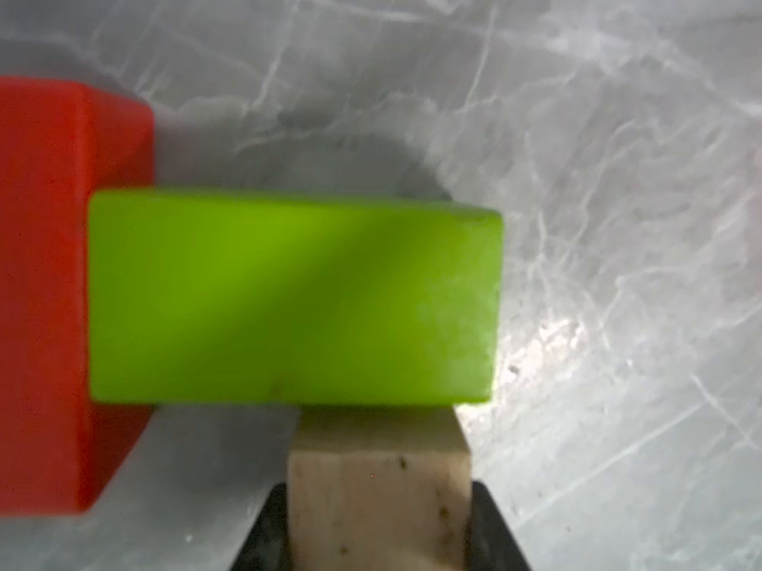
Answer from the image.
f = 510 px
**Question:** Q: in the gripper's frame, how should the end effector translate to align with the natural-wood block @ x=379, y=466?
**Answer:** 0.1in to the left, 1.0in up

